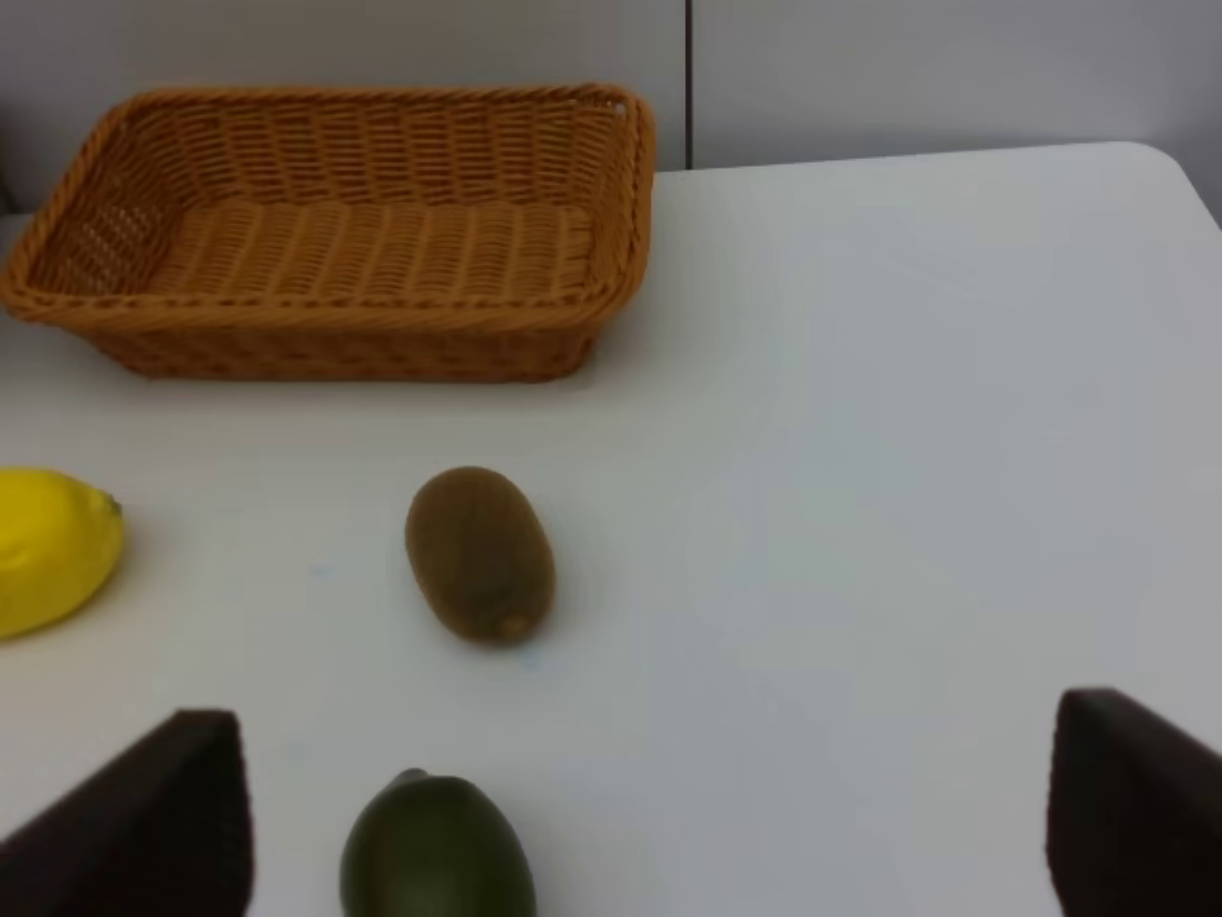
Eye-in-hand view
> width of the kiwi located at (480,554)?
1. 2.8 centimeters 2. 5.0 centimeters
2. 5.0 centimeters
